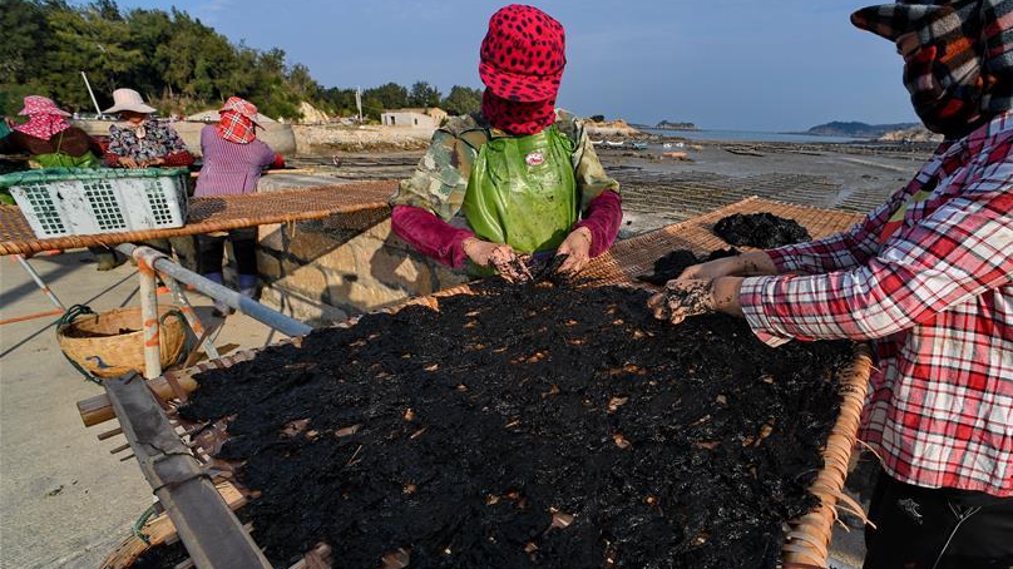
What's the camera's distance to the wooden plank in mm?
957 millimeters
